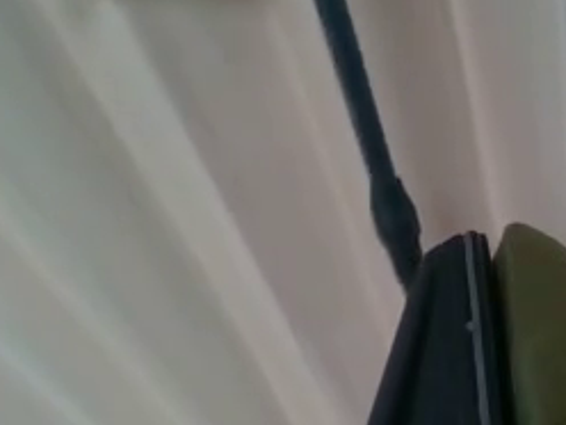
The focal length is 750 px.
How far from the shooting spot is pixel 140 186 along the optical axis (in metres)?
0.88

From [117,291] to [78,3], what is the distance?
39.9 centimetres

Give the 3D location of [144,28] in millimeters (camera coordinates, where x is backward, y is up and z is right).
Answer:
(-694, 154, -110)

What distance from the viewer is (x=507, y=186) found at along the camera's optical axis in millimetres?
779

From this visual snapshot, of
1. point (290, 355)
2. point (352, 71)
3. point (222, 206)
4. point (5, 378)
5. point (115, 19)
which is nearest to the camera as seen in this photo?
point (352, 71)

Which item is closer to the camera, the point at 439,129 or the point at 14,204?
the point at 439,129

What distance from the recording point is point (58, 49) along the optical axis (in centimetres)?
75.9

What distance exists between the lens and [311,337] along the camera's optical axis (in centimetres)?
97.9

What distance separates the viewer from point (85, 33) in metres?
0.72

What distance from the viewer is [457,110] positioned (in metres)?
0.74

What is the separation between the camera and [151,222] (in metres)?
0.92

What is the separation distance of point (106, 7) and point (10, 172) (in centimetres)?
26.0

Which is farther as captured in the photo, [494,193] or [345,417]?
[345,417]

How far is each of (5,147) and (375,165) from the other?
0.47 meters

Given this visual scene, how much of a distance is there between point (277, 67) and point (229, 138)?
93 mm

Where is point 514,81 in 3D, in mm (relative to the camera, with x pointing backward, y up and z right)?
(-675, 122, 213)

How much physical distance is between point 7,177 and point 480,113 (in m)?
0.50

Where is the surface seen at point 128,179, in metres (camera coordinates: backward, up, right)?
(-0.875, 0.034, -0.159)

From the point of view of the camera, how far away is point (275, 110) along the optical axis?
2.493 ft

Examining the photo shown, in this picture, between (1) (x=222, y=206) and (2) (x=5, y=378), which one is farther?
(2) (x=5, y=378)

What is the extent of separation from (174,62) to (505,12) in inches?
11.57

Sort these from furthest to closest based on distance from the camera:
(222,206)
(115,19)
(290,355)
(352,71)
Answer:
(290,355) > (222,206) > (115,19) > (352,71)

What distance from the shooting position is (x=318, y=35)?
0.65 m
